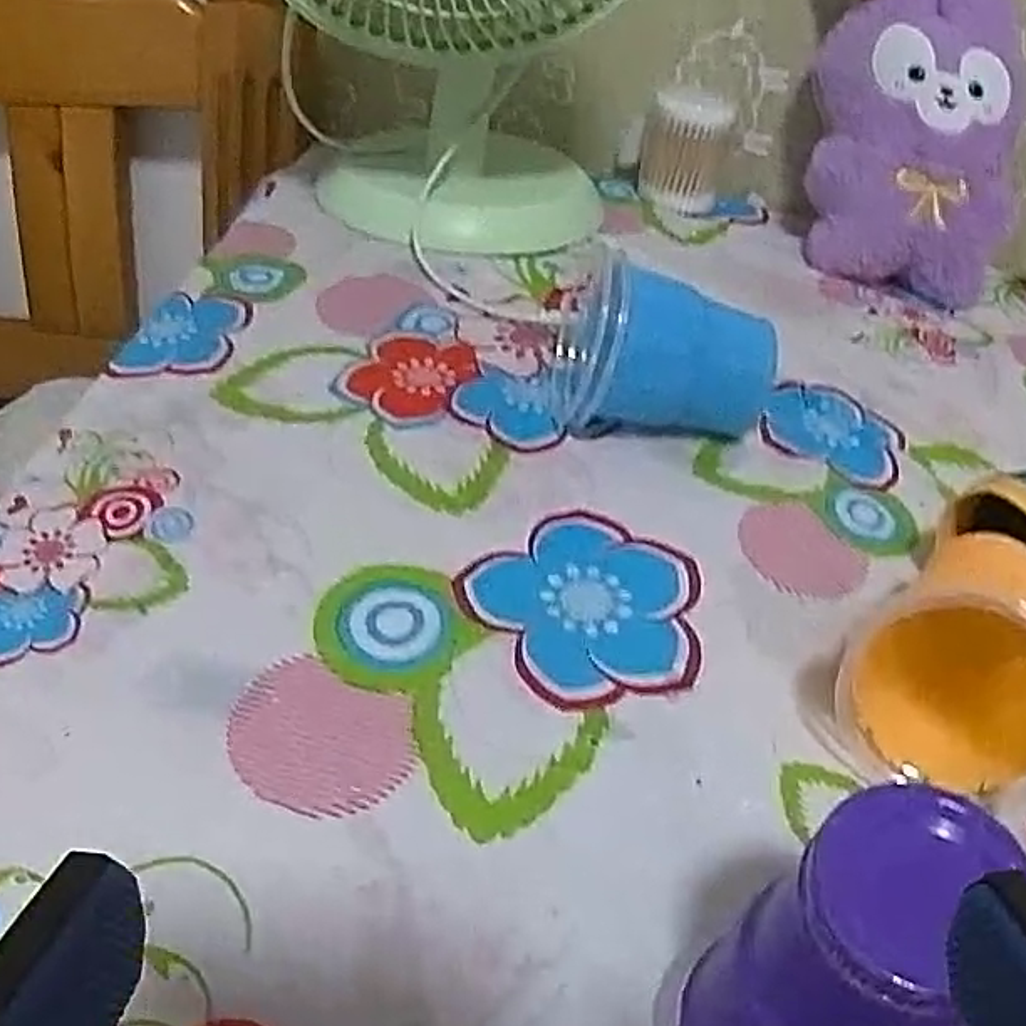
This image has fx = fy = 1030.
The length of the blue cup at pixel [654, 354] is what?
[1] 19.0 centimetres
[2] 4.1 centimetres
[3] 8.8 centimetres
Answer: [3]
How much jaw opening does the blue cup at pixel [654, 354] require?
[1] 6.0 centimetres
[2] 8.5 centimetres
[3] 12.1 centimetres
Answer: [1]
What distance is the purple plush toy from the camera at?
[1] 53.7 centimetres
[2] 32.8 centimetres
Answer: [1]
For my depth test, please say which of the blue cup at pixel [654, 354] and the purple cup at pixel [812, 1020] is the farther object.
[1] the blue cup
[2] the purple cup
Answer: [1]
How long would a straight line from the purple cup at pixel [812, 1020] to the purple plush toy at pixel [924, 89] be?
[1] 54.4 centimetres
[2] 5.2 centimetres
[3] 11.4 centimetres
[4] 24.9 centimetres
Answer: [1]
